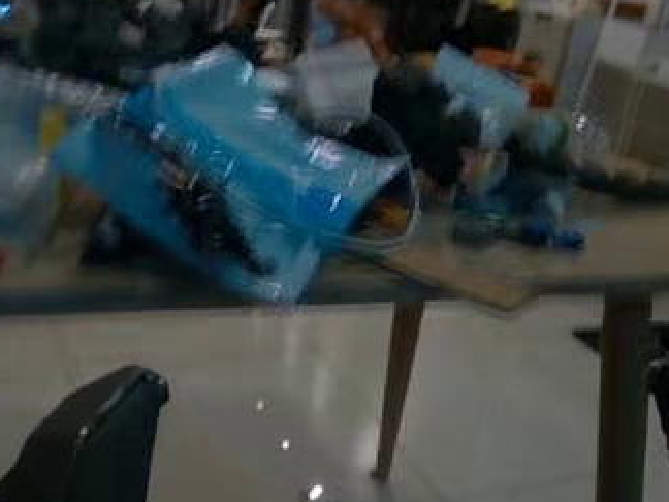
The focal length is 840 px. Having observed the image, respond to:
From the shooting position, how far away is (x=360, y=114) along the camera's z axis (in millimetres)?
760

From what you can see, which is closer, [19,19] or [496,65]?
[19,19]

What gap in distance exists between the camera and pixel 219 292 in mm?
498

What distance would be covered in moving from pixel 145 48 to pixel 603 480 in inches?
23.05

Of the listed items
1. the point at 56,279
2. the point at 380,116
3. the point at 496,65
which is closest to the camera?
the point at 56,279

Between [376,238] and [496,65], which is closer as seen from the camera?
[376,238]

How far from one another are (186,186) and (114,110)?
9.1 centimetres

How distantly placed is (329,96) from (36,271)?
381 mm

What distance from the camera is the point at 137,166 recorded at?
1.653 ft

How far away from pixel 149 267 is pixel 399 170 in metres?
0.210

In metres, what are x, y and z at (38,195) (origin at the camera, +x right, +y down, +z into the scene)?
(-0.179, -0.034, 0.512)

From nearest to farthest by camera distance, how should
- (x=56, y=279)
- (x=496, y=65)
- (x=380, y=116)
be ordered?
(x=56, y=279)
(x=380, y=116)
(x=496, y=65)

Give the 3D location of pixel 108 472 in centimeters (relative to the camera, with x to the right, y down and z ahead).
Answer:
(-2.4, 2.3, 8.8)

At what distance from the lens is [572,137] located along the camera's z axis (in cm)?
78.3

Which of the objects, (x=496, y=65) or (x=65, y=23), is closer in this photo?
(x=65, y=23)

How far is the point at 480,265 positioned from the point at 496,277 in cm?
2.3

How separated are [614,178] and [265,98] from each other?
1.093 feet

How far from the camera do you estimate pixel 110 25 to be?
65.1 centimetres

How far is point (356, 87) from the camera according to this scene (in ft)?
2.603

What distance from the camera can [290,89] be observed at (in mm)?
774

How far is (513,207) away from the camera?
689mm

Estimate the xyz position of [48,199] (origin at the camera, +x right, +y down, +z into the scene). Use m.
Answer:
(-0.174, -0.031, 0.516)

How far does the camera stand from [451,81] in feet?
2.722
